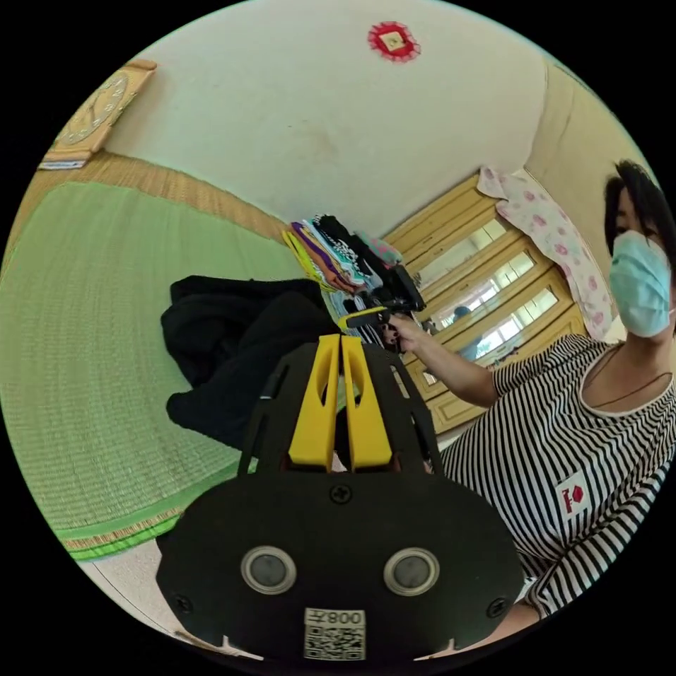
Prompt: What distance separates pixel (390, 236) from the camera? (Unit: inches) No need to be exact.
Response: 68 inches.

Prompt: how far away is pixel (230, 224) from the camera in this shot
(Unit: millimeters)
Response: 614 millimeters.

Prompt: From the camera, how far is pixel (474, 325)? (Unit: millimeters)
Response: 1471 millimeters.

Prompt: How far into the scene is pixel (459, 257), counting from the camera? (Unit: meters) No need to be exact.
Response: 1.51 meters.

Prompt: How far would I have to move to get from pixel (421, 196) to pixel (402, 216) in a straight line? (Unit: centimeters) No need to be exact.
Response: 26 centimeters.

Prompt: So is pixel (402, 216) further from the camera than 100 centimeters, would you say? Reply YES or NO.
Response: YES.

